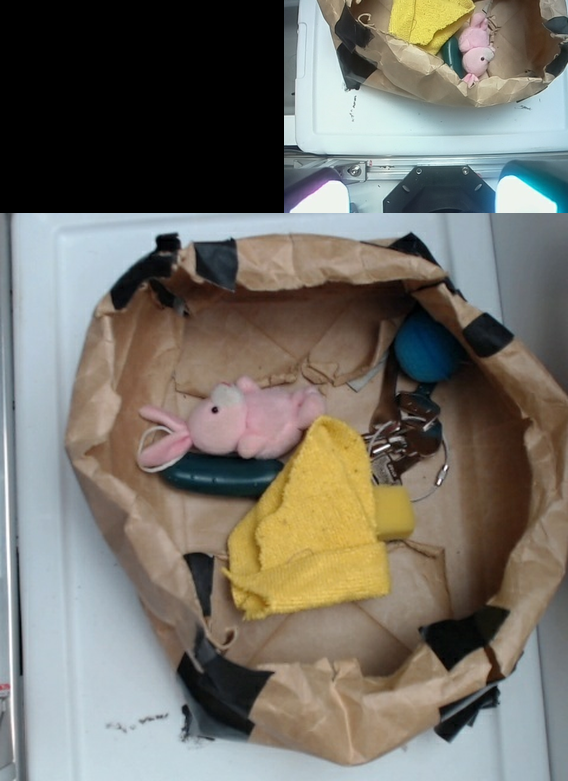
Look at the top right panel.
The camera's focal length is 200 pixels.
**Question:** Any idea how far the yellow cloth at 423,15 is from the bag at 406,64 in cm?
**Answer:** 10.3 cm.

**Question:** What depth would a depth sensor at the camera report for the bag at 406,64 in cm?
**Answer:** 17.5 cm.

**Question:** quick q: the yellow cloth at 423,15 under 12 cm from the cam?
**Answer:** No.

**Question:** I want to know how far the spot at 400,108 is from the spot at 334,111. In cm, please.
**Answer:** 9.0 cm.

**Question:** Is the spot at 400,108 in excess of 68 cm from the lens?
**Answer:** No.

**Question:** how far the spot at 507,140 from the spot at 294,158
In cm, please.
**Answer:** 29.5 cm.

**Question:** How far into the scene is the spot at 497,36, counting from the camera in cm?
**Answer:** 28.9 cm.

